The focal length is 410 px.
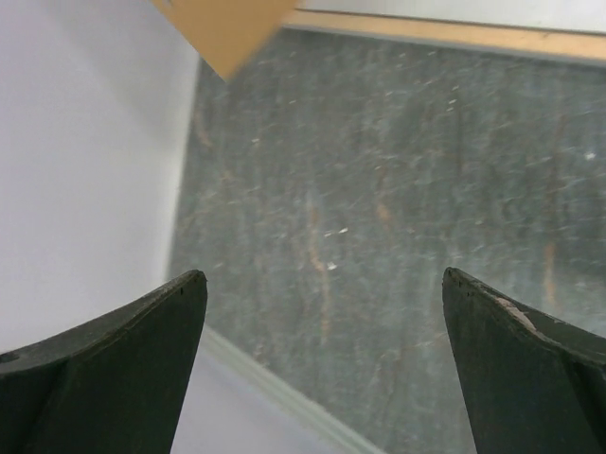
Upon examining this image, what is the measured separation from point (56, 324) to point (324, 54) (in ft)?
1.81

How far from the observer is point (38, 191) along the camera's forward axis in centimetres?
56.0

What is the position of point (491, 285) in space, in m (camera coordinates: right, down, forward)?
(0.181, 0.056, 0.380)

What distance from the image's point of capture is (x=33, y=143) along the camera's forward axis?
538 millimetres

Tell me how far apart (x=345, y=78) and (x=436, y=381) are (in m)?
0.35

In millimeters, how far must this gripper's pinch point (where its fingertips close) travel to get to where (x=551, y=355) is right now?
85

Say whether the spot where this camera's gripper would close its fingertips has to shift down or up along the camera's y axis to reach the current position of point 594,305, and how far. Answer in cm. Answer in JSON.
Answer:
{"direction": "down", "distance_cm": 4.8}

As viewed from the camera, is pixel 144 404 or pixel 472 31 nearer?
pixel 144 404

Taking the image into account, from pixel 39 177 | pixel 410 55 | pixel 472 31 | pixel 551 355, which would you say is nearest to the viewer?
pixel 551 355

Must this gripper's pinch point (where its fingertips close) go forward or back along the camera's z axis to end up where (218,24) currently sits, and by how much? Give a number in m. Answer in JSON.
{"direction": "forward", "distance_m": 0.157}

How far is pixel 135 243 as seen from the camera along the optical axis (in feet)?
2.27

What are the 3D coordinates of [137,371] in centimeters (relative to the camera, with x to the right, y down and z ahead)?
(-3.8, 3.4, 9.7)

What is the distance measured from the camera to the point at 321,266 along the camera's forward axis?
0.51 meters

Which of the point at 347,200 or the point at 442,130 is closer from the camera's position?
the point at 442,130

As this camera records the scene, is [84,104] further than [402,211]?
Yes

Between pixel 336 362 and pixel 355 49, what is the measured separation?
0.37 metres

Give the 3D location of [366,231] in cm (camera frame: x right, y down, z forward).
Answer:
(7.4, 0.5, 46.5)

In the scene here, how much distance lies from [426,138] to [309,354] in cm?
30.5

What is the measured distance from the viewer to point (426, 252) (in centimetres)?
42.0

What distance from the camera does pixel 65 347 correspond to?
3.25 inches

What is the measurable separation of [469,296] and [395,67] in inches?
14.58

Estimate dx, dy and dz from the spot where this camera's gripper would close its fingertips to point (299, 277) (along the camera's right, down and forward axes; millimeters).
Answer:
(-10, 46, 383)

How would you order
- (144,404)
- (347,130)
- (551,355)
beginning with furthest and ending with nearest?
1. (347,130)
2. (144,404)
3. (551,355)

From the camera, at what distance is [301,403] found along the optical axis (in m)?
0.55

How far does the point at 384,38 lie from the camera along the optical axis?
436 mm

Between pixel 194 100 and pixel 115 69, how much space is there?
0.378ft

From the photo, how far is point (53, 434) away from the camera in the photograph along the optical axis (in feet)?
0.22
